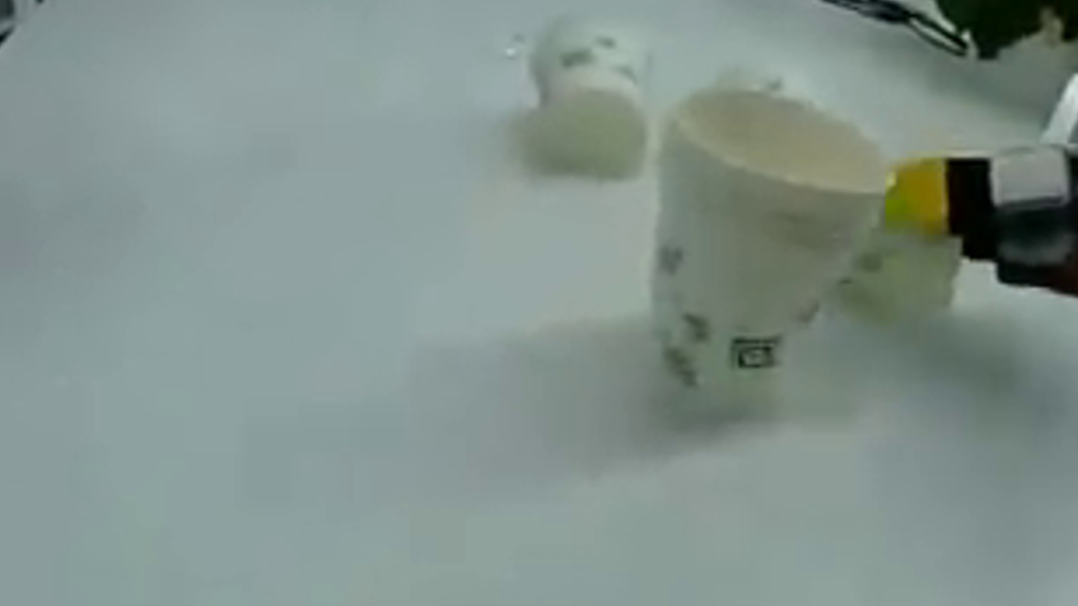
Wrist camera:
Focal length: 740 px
Operator: Say the depth of the cup @ column 768, row 211. No need to be exact. Answer in a sentence.
Robot: The camera is 21 cm from the cup @ column 768, row 211.
Operator: Measure the width of the cup @ column 768, row 211 from the image. No need to be exact. Tell me briefly.
Robot: About 6 cm.
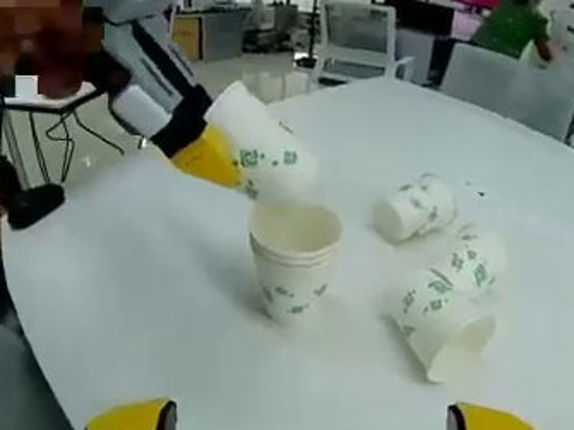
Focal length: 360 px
Operator: Say the depth of the white paper cup @ column 278, row 168. No need to be exact. Answer in a sentence.
Robot: The camera is 24 cm from the white paper cup @ column 278, row 168.
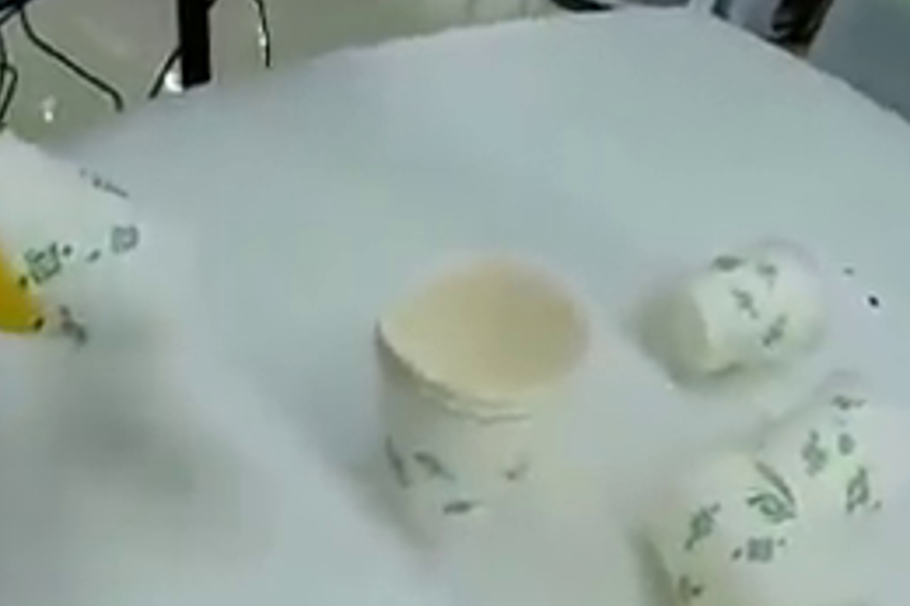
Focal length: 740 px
Operator: Say the depth of the cup @ column 477, row 348. No need to be exact. Answer in a sentence.
Robot: The camera is 23 cm from the cup @ column 477, row 348.
